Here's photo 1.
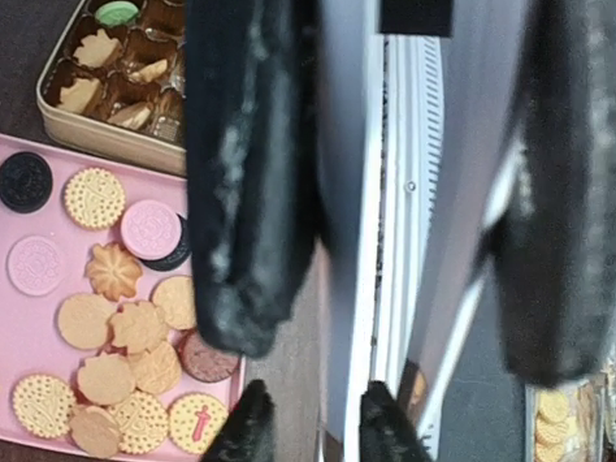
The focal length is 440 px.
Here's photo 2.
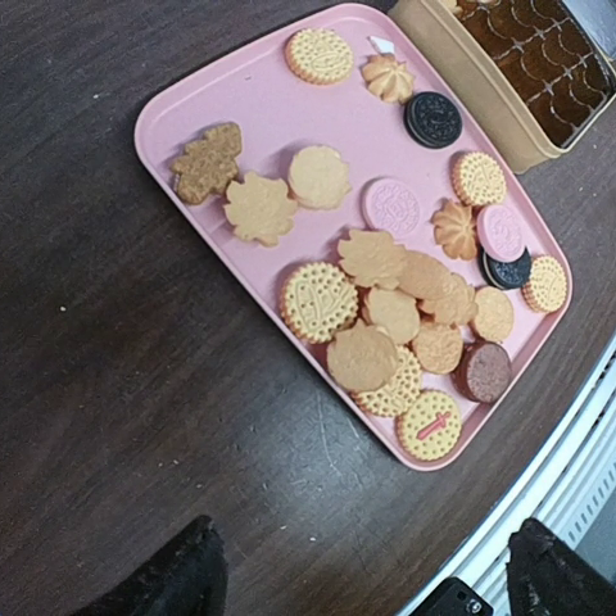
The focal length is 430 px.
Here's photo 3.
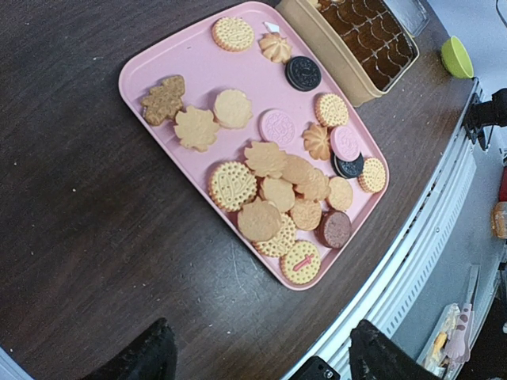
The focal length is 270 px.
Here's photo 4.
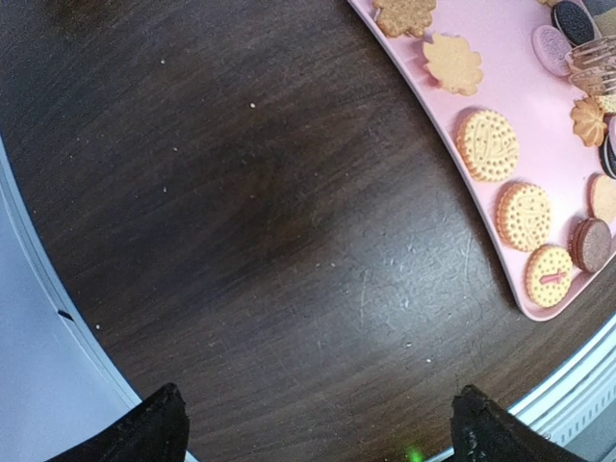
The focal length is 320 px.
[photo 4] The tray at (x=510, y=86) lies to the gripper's right.
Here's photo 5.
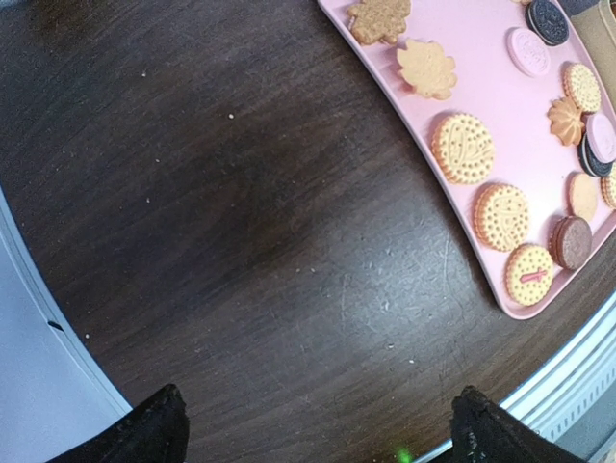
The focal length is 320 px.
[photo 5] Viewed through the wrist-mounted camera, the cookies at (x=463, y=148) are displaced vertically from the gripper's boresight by 63 mm up.
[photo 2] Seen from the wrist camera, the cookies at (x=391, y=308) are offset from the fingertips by 14 mm to the right.
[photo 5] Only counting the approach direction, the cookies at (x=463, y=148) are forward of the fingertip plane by 137 mm.
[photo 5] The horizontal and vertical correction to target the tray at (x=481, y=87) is 118 mm to the right and 107 mm up.
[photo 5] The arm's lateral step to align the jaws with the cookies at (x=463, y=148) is 93 mm to the right.
